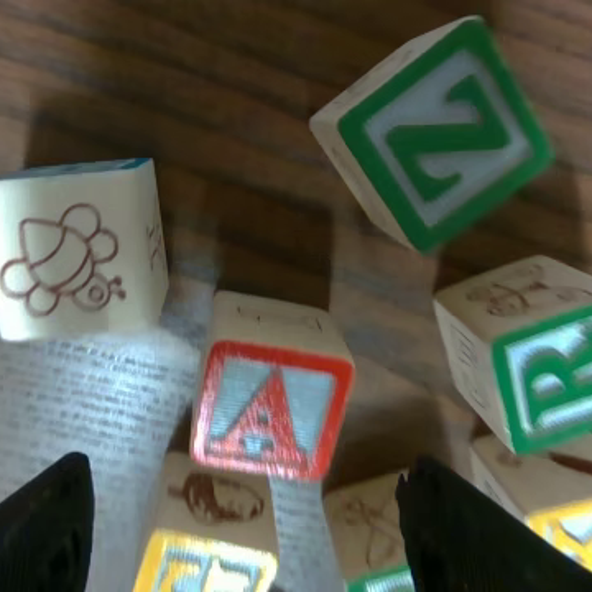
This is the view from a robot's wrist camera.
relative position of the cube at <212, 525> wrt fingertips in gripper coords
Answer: 0.006 m to the left; 0.028 m down; 0.016 m forward
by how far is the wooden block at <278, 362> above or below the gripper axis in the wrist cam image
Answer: 0.015 m up
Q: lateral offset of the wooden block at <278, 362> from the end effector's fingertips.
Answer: 0.008 m to the right
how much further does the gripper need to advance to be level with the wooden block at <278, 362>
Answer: 0.017 m
